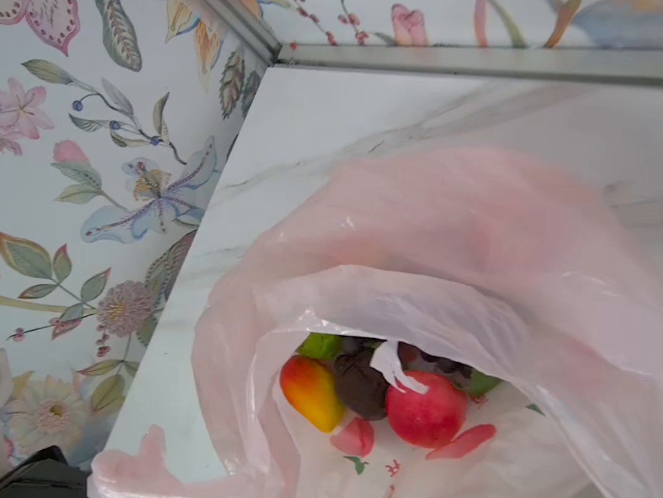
Question: Suppose the image is rotated so its left edge becomes the top edge. Would the red apple be below or above the orange-yellow mango?
Answer: below

Question: In Hebrew reading order, which of the green fruit seen at (321, 345) or the red apple would be read first?
Answer: the red apple

